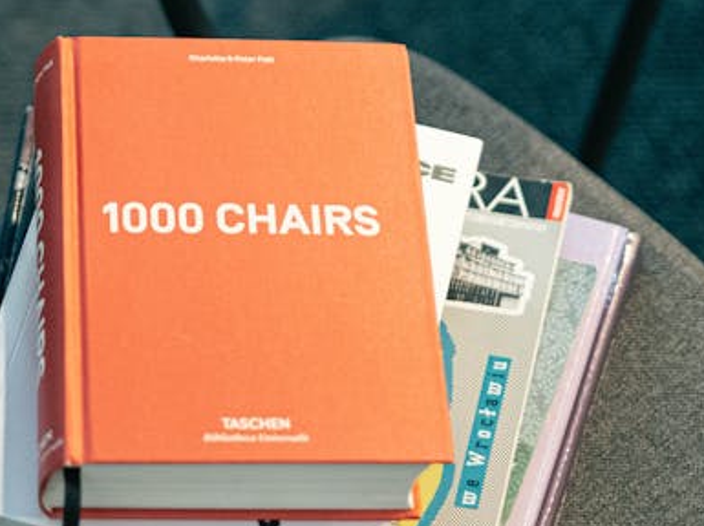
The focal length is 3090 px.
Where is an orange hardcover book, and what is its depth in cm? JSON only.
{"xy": [233, 280], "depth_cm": 123.1}
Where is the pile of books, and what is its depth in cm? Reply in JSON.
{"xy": [242, 470], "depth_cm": 118.5}
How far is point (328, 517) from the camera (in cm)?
119.3
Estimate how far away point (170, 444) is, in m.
1.176
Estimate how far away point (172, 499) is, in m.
1.184
